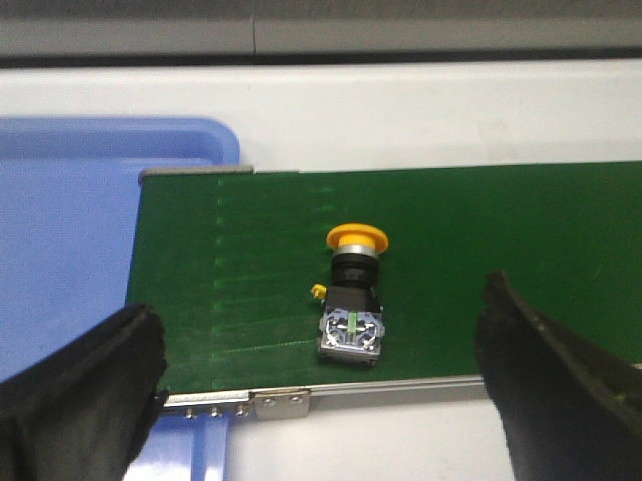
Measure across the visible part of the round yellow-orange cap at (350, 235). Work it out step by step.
Real size ≈ 3.7 cm
Endpoints: (328, 234), (387, 239)
Size in the image = sqrt((387 - 328)^2 + (239 - 234)^2) = 59 px
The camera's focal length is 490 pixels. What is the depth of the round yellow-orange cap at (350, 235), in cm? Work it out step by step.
Distance from the camera = focal length * real size / size in the image = 490 * 3.7 / 59 = 30.7 cm
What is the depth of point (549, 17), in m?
0.457
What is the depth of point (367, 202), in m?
0.340
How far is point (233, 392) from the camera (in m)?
0.273
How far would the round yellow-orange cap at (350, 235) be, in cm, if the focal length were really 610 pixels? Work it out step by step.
Distance from the camera = focal length * real size / size in the image = 610 * 3.7 / 59 = 38.3 cm
